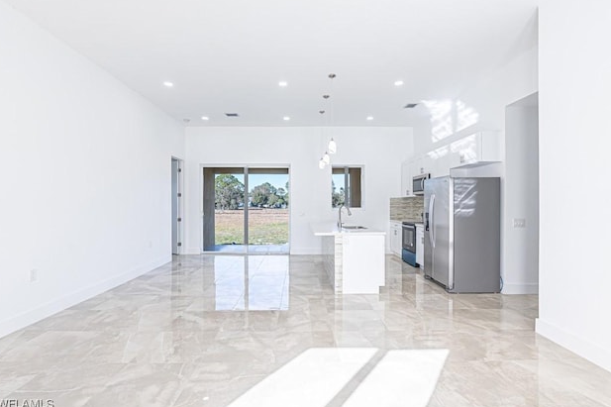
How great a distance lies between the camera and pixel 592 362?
2731mm

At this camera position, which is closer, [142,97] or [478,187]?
[478,187]

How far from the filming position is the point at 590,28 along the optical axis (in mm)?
2827

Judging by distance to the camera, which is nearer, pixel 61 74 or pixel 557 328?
pixel 557 328

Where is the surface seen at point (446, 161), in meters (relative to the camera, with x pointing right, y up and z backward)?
(2.39, 0.71, -6.07)

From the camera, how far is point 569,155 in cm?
301

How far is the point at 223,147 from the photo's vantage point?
8617mm

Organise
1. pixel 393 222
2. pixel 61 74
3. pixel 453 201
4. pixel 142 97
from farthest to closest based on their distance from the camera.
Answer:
pixel 393 222, pixel 142 97, pixel 453 201, pixel 61 74

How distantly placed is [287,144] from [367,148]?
1.96m

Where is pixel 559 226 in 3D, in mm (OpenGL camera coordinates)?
(2219, -200, -3133)

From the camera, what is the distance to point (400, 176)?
870 centimetres

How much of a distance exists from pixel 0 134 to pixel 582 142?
16.6 ft

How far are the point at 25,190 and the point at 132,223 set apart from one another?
7.49 ft

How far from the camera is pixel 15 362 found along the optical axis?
268 centimetres

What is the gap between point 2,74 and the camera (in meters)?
3.28

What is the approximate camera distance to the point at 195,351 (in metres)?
2.91

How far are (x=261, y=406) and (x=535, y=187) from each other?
4.67m

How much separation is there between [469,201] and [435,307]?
1621 mm

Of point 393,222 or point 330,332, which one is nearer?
point 330,332

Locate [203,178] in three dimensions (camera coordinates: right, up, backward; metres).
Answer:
(-2.50, 0.61, -8.67)

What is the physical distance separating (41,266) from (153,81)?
3035mm

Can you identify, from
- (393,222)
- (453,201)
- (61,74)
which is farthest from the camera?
(393,222)

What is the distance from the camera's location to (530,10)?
349cm
